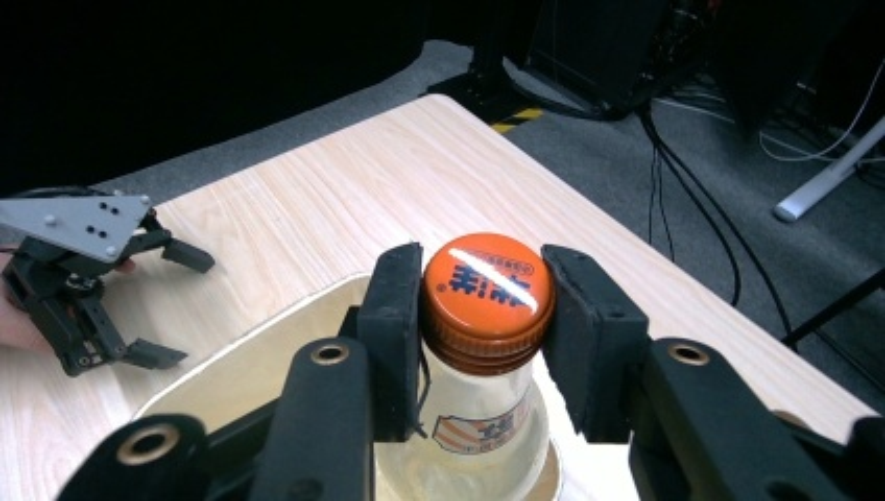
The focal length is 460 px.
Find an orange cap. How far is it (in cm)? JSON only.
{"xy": [487, 291], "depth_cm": 8.9}
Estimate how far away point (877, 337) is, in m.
1.179
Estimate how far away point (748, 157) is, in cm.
160.9
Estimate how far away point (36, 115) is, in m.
0.897
